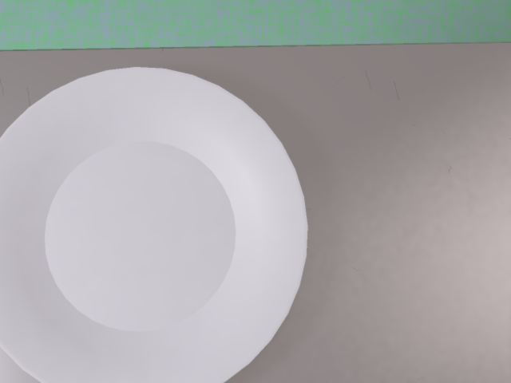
(1) Checking: how far is the plate at [144, 231] from my camera right now?
1: 1787 millimetres
2: 579 millimetres
3: 330 millimetres
4: 1017 millimetres
Solution: 2
(2) Checking: how far is pixel [128, 329] from my camera right now?
1: 1132 millimetres
2: 567 millimetres
Solution: 2
(3) Checking: how far is pixel [307, 258] from my camera right now?
1: 151 millimetres
2: 579 millimetres
3: 1135 millimetres
4: 295 millimetres
Solution: 2
